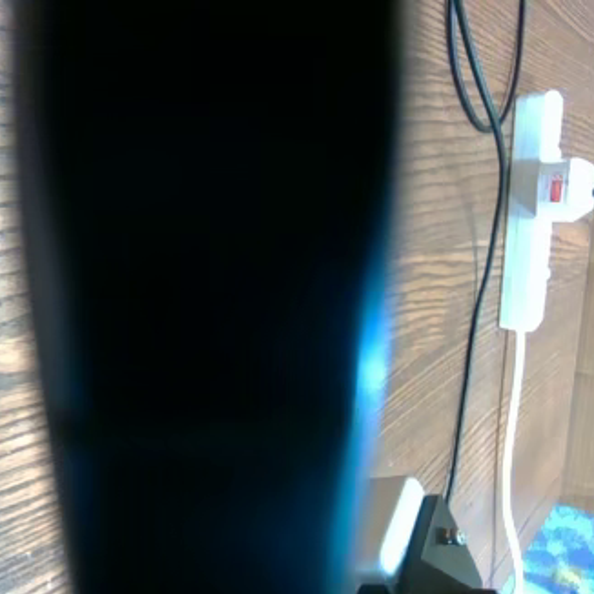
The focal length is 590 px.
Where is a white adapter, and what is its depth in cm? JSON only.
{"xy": [551, 181], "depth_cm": 47.9}
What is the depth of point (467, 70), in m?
0.414
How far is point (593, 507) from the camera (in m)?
0.877
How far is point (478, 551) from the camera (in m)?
0.591
